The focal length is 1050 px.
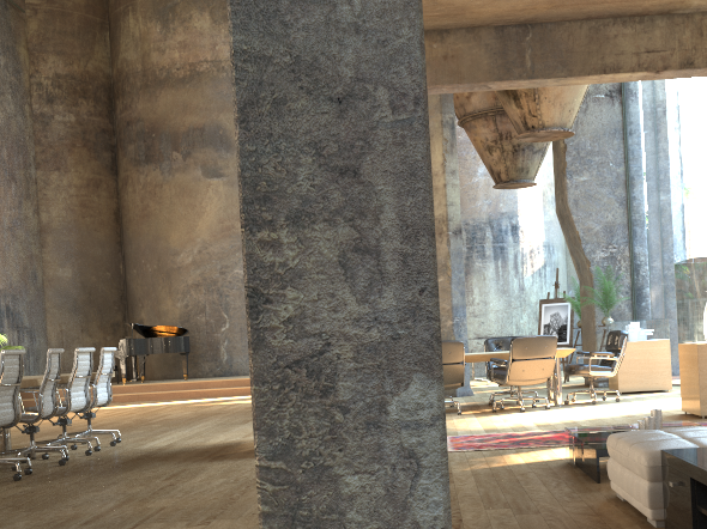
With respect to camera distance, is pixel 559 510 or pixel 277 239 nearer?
pixel 277 239

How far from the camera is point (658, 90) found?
2744 centimetres

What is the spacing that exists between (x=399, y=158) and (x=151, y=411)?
15.4 meters

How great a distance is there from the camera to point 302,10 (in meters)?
2.48

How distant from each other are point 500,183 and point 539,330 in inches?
111

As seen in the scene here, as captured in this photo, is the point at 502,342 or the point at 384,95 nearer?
the point at 384,95

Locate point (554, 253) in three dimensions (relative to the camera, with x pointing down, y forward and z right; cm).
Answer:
(-26, 2448, 467)

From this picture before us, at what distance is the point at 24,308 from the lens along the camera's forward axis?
2302cm

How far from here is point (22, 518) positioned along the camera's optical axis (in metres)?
6.12

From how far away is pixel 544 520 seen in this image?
16.4ft

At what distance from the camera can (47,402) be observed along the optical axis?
934 cm

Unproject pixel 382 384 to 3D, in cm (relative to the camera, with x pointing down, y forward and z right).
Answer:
(28, 241, 7)

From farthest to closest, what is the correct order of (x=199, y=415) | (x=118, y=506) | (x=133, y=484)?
1. (x=199, y=415)
2. (x=133, y=484)
3. (x=118, y=506)

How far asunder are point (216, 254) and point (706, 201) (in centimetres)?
1621

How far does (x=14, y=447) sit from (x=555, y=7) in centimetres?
722

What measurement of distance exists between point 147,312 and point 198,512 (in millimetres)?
18957

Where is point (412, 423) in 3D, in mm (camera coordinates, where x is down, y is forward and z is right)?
(365, 2397, 136)

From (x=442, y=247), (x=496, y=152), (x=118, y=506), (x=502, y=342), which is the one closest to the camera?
(x=118, y=506)

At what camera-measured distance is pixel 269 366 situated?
2428mm

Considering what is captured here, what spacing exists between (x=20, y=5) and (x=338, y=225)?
78.6 feet

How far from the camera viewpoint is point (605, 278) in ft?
53.7

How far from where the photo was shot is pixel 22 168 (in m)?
23.7

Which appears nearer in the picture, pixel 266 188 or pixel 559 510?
pixel 266 188
